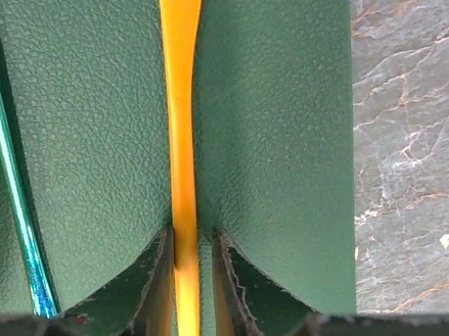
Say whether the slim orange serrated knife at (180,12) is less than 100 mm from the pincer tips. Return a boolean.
True
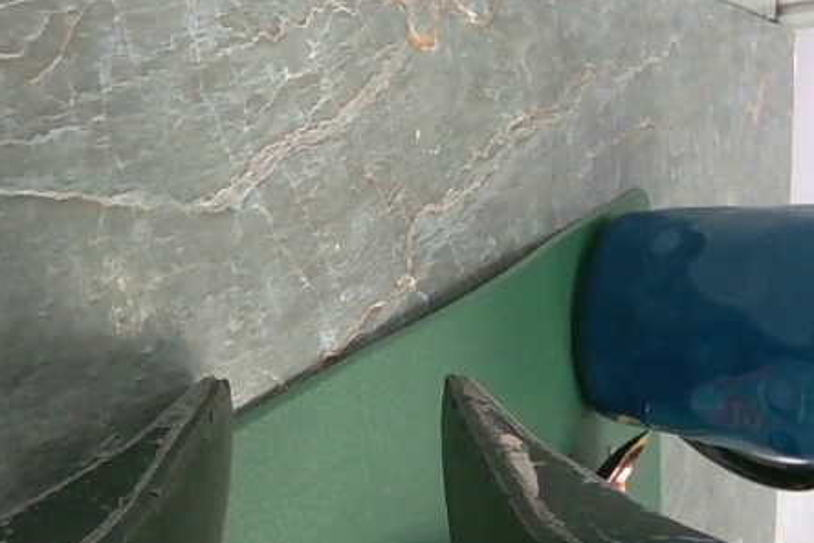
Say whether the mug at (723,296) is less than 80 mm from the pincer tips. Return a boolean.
False
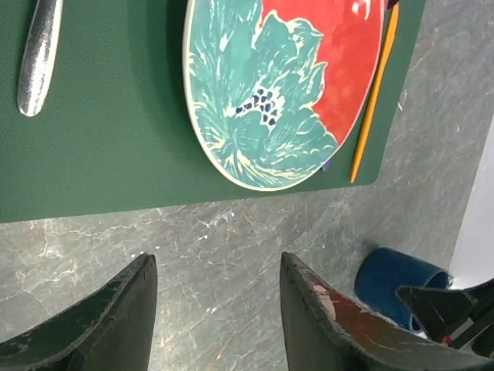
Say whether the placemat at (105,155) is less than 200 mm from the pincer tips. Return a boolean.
True
